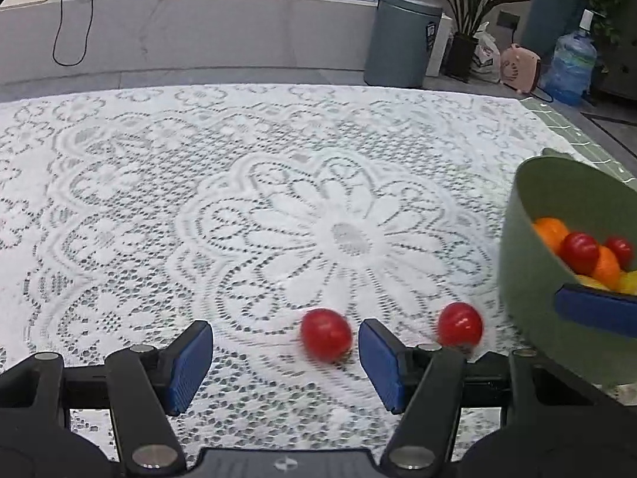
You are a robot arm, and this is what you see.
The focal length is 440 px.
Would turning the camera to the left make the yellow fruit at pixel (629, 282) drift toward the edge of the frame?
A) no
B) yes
B
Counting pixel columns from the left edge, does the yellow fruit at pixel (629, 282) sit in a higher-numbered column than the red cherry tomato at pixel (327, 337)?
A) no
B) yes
B
